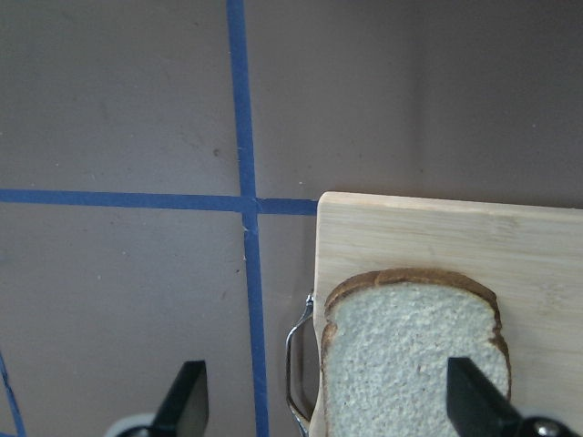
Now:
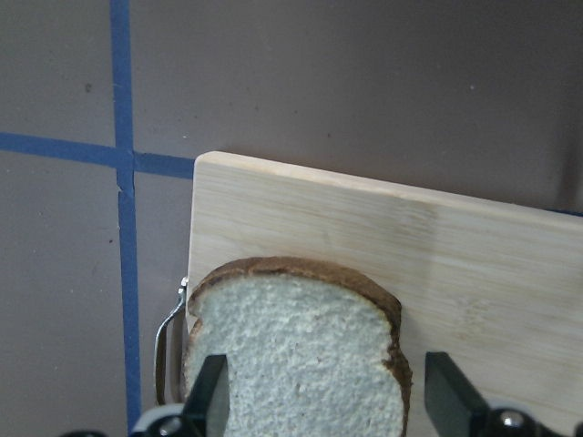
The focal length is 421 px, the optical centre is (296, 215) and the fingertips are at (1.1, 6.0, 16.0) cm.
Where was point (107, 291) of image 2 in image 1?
[236, 312]
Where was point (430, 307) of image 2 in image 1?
[518, 294]
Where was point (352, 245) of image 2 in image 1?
[452, 253]
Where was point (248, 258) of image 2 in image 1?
[367, 272]
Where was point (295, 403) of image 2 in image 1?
[417, 381]
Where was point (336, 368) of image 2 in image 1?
[451, 349]
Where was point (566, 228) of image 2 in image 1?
out of view
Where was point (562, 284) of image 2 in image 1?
out of view
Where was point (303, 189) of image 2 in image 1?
[410, 216]
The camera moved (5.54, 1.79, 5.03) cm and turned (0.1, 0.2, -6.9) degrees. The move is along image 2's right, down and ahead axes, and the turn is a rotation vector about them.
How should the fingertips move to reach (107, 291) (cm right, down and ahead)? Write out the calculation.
In image 1: (236, 312)
Lens distortion: small
With the camera's turn undone = (236, 312) rotated by (-0.1, -0.2, 6.9) degrees = (223, 305)
Parallax in x = 223 - 107 = 116 px
Pixels from centre = 223 - 296 = -73 px
Depth = (focal length × move right - pixels from centre × move ahead) / parallax = (421 × 5.54 - (-73) × 5.03) / 116 = (2332.34 - (-367.19)) / 116 = 2699.53 / 116 = 23.3 cm
Right of the camera = (x - centre x) × depth / focal length = (107 - 296) × 23.3 / 421 = -10.5 cm
Down from the camera = (y - centre y) × depth / focal length = (291 - 215) × 23.3 / 421 = 4.2 cm
From the fingertips = (right, down, depth) - fingertips = (-10.5, 4.2, 23.3) - (1.1, 6.0, 16.0) = (-11.6, -1.8, 7.3) cm
Between the fingers? no
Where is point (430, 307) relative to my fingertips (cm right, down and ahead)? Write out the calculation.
In image 1: (518, 294)
Lens distortion: small
With the camera's turn undone = (518, 294) rotated by (-0.1, -0.2, 6.9) degrees = (505, 321)
Parallax in x = 505 - 430 = 75 px
Pixels from centre = 505 - 296 = 209 px
Depth = (focal length × move right - pixels from centre × move ahead) / parallax = (421 × 5.54 - 209 × 5.03) / 75 = (2332.34 - 1051.27) / 75 = 1281.07 / 75 = 17.1 cm
Right of the camera = (x - centre x) × depth / focal length = (430 - 296) × 17.1 / 421 = 5.4 cm
Down from the camera = (y - centre y) × depth / focal length = (307 - 215) × 17.1 / 421 = 3.7 cm
From the fingertips = (right, down, depth) - fingertips = (5.4, 3.7, 17.1) - (1.1, 6.0, 16.0) = (4.3, -2.3, 1.1) cm
Between the fingers? no
